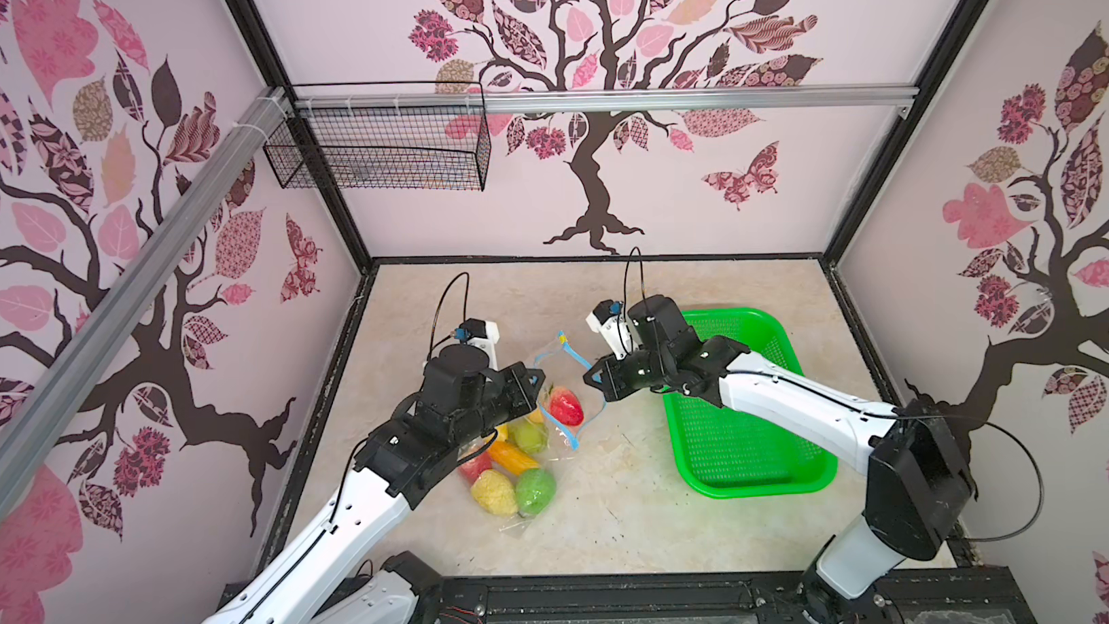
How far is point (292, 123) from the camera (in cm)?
92.6
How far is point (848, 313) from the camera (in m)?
1.186
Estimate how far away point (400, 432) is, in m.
0.529
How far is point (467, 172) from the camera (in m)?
0.859
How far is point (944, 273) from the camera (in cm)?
88.0
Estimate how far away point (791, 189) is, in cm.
116.2
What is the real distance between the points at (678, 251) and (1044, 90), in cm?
72.3
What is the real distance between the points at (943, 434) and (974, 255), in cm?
53.1
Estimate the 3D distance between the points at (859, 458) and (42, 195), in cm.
88.7
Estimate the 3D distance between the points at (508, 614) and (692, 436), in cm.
43.4
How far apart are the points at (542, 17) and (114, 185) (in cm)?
66.0
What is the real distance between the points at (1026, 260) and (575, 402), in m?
0.722
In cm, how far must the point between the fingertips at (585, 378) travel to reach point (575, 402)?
4.6
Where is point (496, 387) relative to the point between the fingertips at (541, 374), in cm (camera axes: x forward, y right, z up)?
-10.5, -5.0, -0.3
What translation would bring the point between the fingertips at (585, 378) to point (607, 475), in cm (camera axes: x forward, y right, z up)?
7.2, 4.1, -18.8
